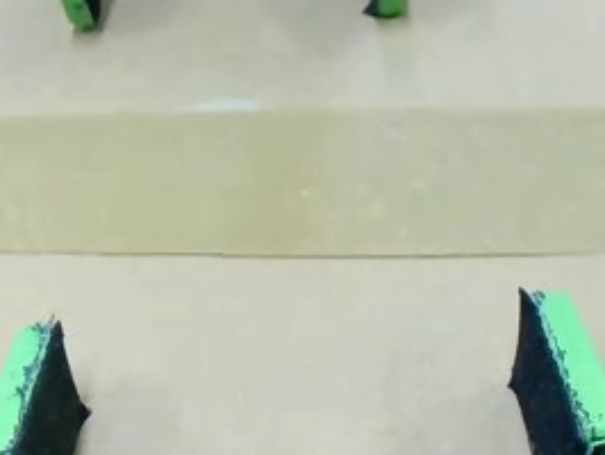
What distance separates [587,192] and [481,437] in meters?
0.074

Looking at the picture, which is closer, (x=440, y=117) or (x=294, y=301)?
(x=294, y=301)

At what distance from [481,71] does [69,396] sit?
5.40 inches

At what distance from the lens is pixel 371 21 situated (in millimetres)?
232

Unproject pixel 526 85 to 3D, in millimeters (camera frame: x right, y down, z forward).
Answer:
(59, -36, 211)

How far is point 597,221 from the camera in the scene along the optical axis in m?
0.179

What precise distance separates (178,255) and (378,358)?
0.054 m

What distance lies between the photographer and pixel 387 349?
0.151m

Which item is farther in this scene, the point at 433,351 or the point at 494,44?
the point at 494,44

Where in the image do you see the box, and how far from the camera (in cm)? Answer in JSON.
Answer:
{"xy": [285, 258], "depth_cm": 17.8}

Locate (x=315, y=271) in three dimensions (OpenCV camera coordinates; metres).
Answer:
(0.003, 0.009, 0.172)

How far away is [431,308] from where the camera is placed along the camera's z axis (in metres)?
0.156

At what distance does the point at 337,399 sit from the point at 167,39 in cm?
13.1

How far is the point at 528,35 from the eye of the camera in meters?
0.224

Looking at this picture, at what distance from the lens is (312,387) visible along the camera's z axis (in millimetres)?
147

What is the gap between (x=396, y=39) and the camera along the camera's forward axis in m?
0.226

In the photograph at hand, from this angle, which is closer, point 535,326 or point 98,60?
point 535,326

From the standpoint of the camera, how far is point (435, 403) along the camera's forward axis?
0.143 metres
